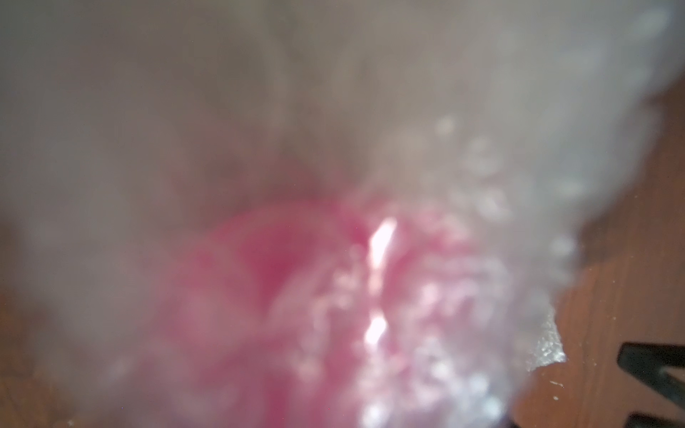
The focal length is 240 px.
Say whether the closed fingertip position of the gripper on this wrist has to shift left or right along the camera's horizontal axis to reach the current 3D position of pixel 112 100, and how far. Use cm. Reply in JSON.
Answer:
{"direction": "left", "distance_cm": 7.6}

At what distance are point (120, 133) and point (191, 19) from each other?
0.145ft

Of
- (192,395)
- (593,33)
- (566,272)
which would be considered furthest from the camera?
(566,272)

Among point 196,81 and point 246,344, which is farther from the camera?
point 246,344

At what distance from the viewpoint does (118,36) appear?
7.9 cm

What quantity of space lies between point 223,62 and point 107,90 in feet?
0.125

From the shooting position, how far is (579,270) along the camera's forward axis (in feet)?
0.563

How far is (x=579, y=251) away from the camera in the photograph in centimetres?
16.7

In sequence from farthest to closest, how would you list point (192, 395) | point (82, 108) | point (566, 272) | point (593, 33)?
1. point (566, 272)
2. point (593, 33)
3. point (192, 395)
4. point (82, 108)

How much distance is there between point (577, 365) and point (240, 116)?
0.299 meters

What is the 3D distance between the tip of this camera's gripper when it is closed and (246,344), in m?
0.043

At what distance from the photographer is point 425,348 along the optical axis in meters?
0.141

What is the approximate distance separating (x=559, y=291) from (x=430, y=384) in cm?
11.0

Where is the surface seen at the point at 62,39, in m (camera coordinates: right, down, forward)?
(-0.087, -0.054, 0.076)

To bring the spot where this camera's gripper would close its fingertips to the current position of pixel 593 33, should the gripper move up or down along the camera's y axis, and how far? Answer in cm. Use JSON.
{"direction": "up", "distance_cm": 14.6}

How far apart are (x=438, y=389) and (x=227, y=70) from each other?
0.427ft

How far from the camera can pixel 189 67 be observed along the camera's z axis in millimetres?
84

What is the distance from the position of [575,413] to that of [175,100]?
0.361m

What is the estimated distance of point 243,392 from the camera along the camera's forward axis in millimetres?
112

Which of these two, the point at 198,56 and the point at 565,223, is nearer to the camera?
the point at 198,56

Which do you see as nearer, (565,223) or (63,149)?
(63,149)

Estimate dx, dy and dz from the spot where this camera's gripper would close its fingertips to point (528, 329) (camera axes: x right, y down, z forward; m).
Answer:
(0.131, 0.021, 0.070)

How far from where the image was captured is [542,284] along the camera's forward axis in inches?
6.26

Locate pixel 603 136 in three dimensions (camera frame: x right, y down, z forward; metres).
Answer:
(0.166, -0.049, 0.150)

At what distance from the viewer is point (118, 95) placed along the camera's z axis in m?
0.081

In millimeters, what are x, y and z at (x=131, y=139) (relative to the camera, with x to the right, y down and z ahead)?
(-72, -26, 83)

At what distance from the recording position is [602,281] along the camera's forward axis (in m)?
0.182
